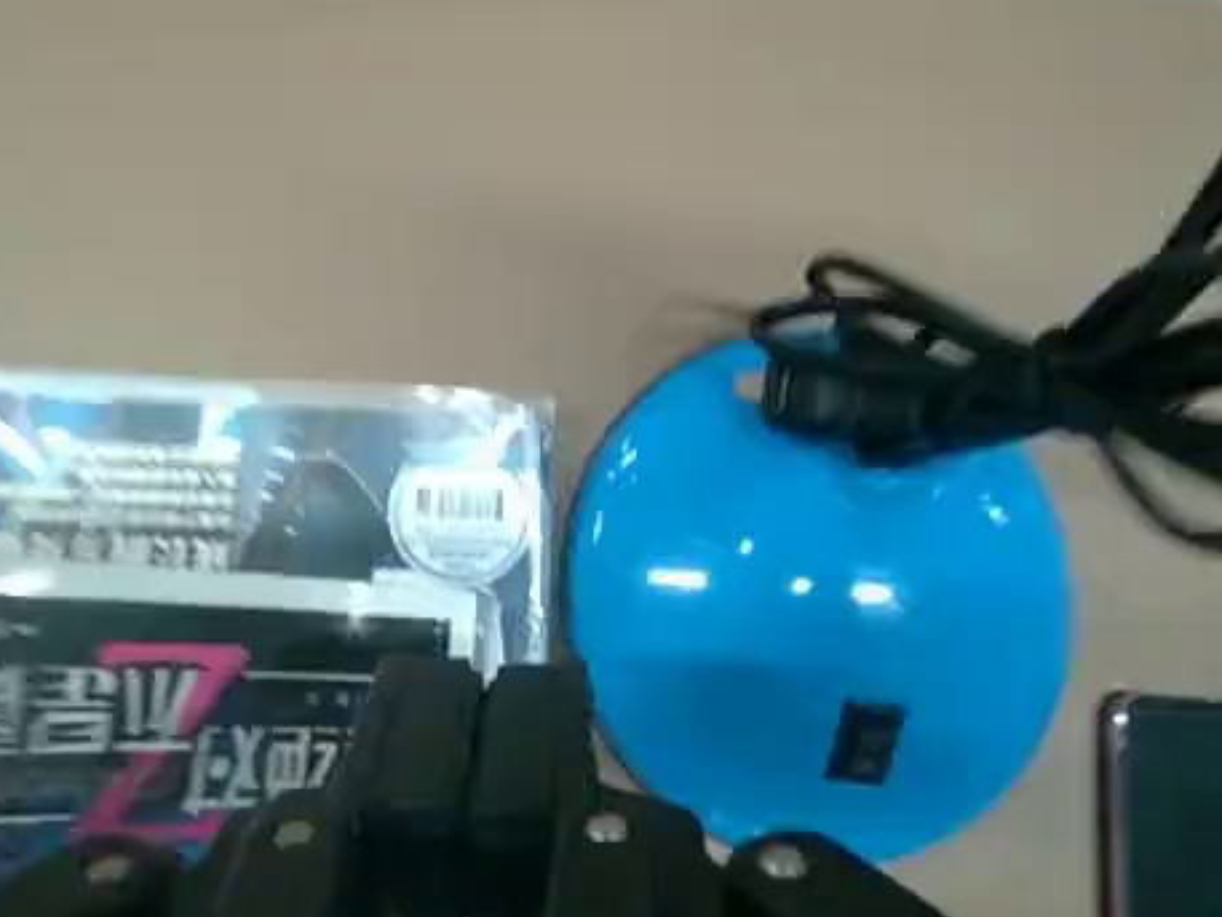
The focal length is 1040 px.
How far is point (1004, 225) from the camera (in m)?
0.307
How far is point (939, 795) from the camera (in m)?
0.262
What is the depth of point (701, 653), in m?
0.259
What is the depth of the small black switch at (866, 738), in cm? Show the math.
True size: about 1.9 cm
Edges: (856, 780), (875, 703)
Apparent size = sqrt((875 - 856)^2 + (780 - 703)^2) = 79 px
Depth = focal length * true size / apparent size = 1040 * 1.9 / 79 = 25.0 cm
